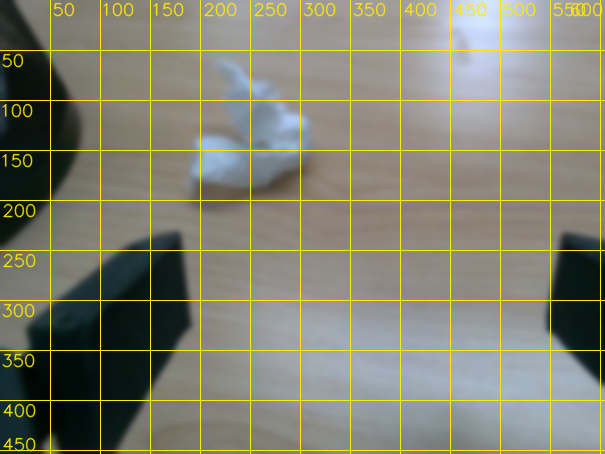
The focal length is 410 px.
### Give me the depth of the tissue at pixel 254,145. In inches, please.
Approximately 8.0 inches.

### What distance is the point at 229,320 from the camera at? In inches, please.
Approximately 6.6 inches.

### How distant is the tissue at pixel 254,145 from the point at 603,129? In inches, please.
Approximately 7.0 inches.

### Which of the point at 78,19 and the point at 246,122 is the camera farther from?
The point at 78,19.

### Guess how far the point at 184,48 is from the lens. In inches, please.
Approximately 11.7 inches.

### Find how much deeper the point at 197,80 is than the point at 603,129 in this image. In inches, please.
Approximately 2.8 inches.

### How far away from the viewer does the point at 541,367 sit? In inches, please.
Approximately 5.5 inches.

